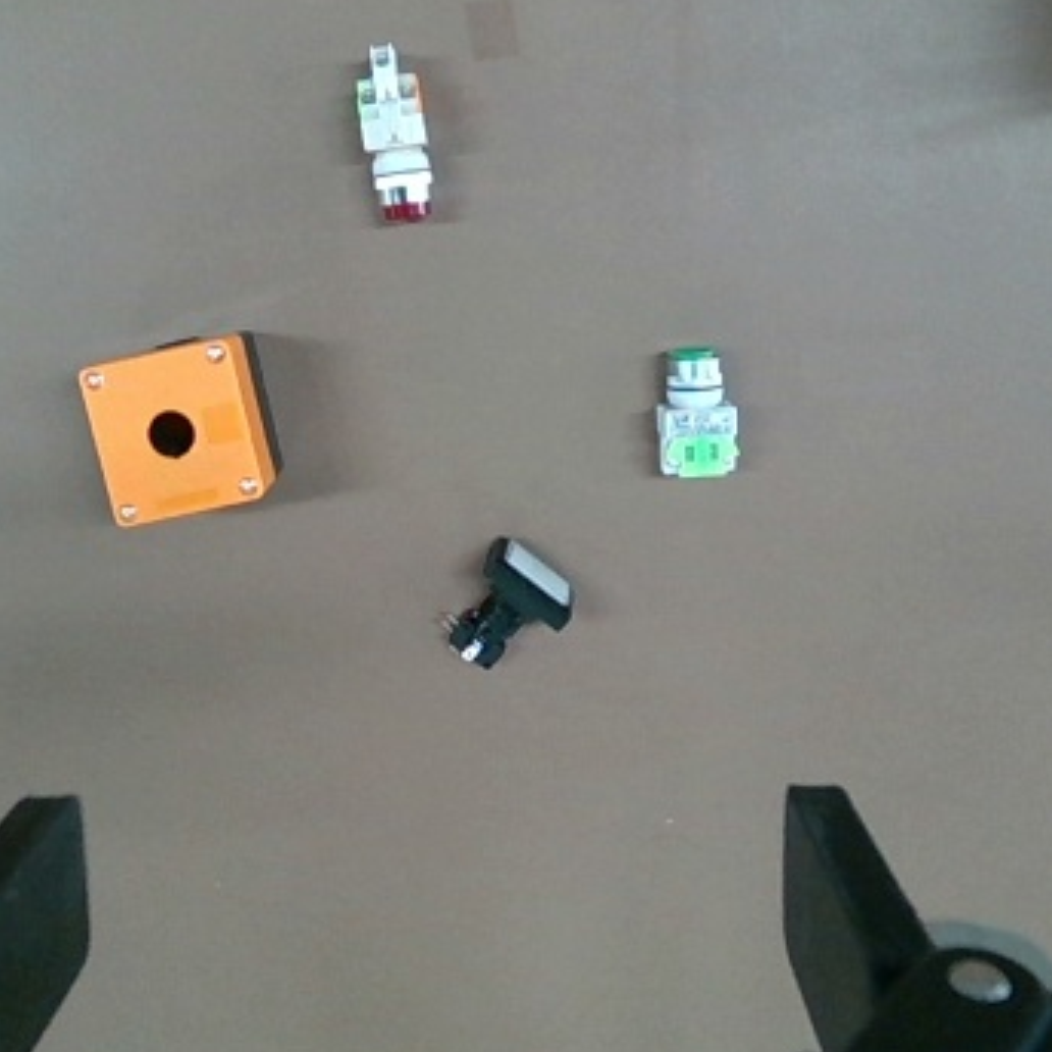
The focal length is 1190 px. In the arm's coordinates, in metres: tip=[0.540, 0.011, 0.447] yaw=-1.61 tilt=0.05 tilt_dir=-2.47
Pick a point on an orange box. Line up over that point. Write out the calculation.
Orange box: pixel (185, 435)
Where the gripper would land: (471, 384)
Gap right in the picture ≈ -0.135 m
Gap up in the picture ≈ -0.014 m
Picture right, in the arm's axes = (cos(yaw), sin(yaw)) = (cos(-1.61), sin(-1.61)) = (-0.039, -0.999)
Picture up, in the arm's axes = (-sin(yaw), cos(yaw)) = (0.999, -0.039)
Move = gap right * picture right + gap up * picture up = -0.135 * (-0.039, -0.999) + (-0.014) * (0.999, -0.039) = (-0.009, 0.135) m
Target = tip + move = (0.540, 0.011) + (-0.009, 0.135) = (0.531, 0.146) m
Distance to move = sqrt((-0.009)^2 + 0.135^2) = 0.135 m
Lined up to begin with (within 0.02 m)? 0.135 >= 0.02, so no
